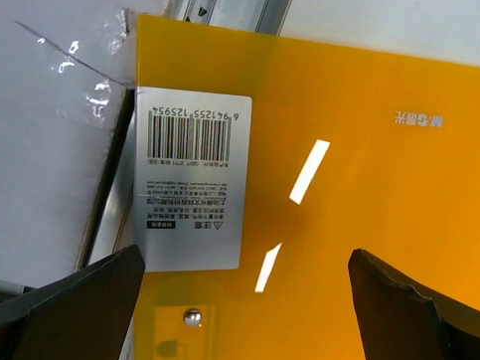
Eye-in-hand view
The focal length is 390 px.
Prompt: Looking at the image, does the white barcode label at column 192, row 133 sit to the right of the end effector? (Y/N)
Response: N

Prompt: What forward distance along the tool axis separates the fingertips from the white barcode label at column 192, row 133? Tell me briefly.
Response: The white barcode label at column 192, row 133: 3.8 centimeters.

